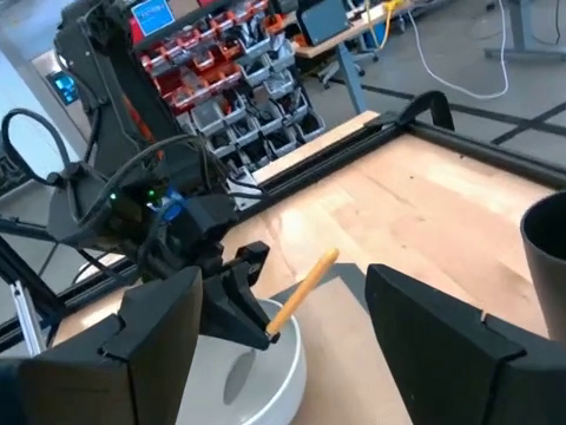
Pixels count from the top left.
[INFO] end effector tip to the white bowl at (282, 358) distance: 12 in
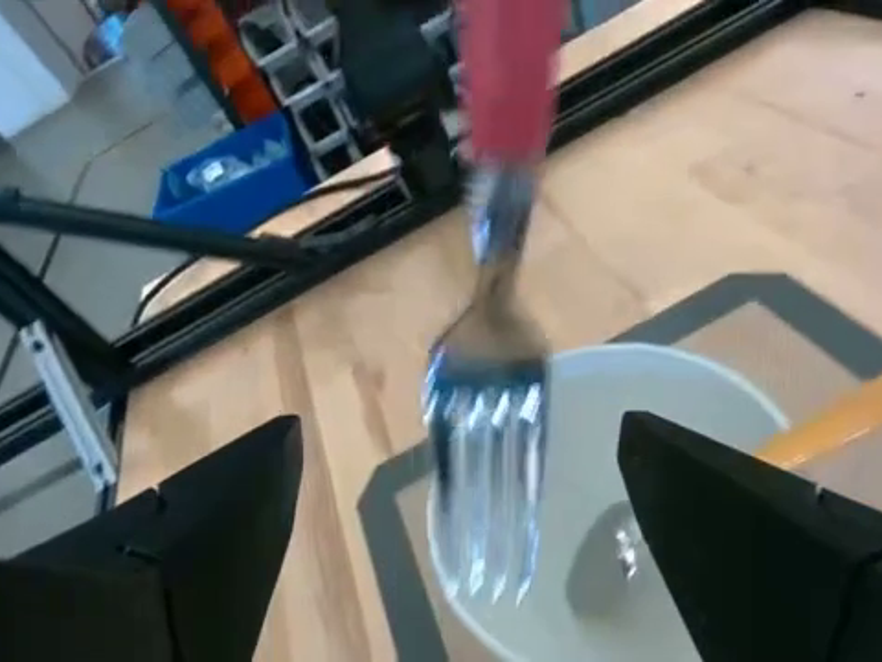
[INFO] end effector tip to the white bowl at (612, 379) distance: 8 in
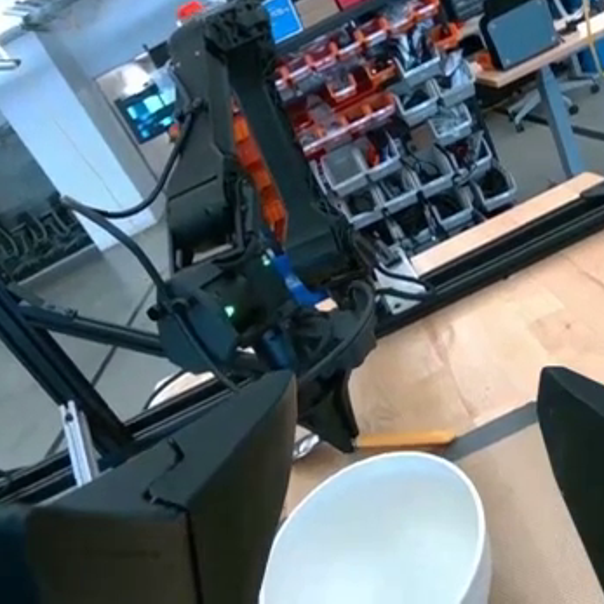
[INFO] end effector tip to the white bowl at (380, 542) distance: 13 in
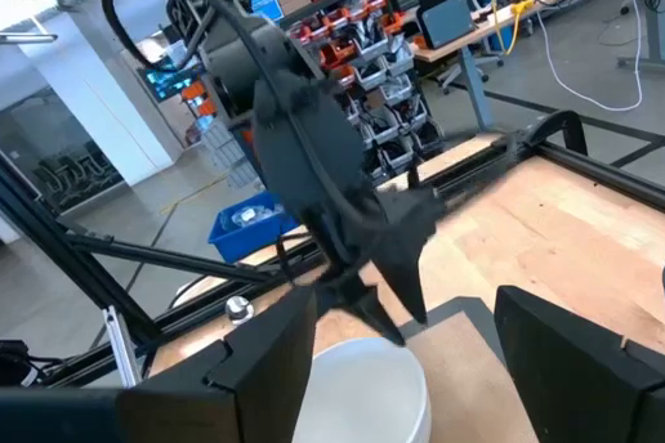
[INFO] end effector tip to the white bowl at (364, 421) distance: 14 in
